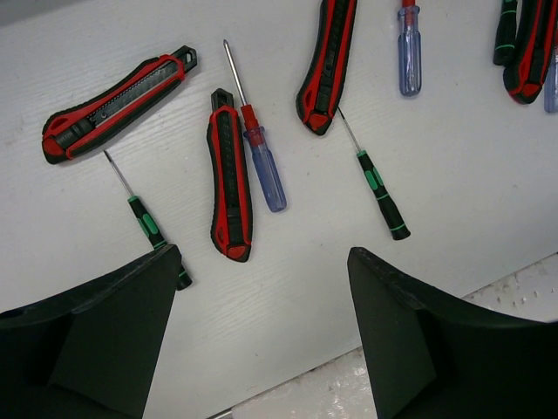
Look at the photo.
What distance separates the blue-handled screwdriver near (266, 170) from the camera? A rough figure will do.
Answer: 0.32 m
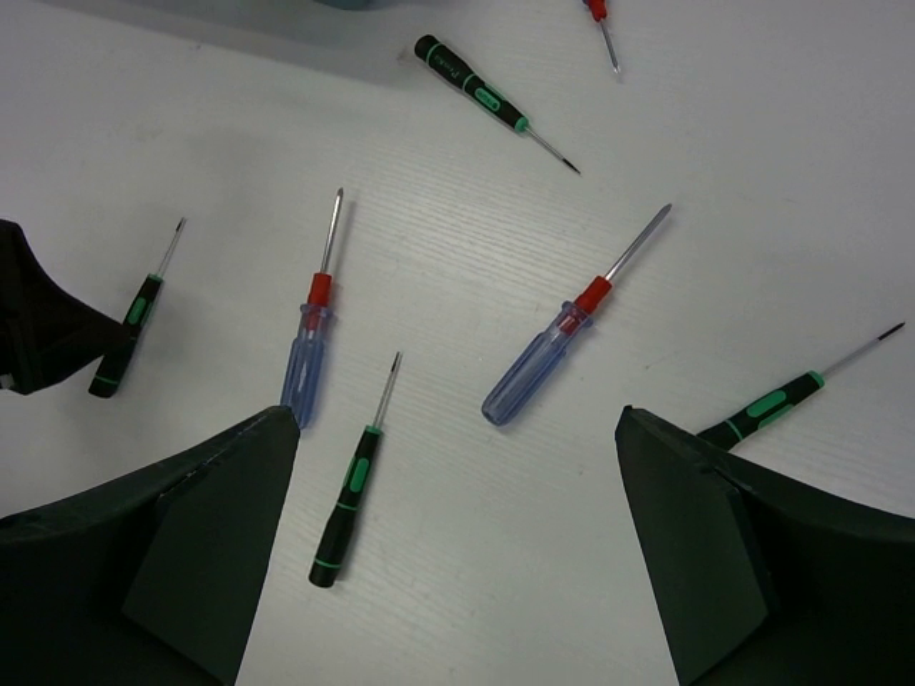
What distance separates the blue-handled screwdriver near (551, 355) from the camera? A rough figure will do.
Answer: 0.31 m
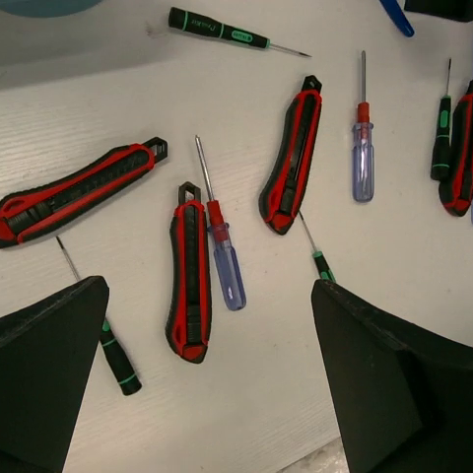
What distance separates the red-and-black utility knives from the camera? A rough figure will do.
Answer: 0.31 m
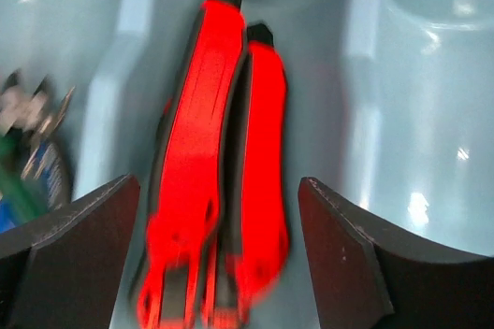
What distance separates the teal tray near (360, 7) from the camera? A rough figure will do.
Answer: 0.18 m
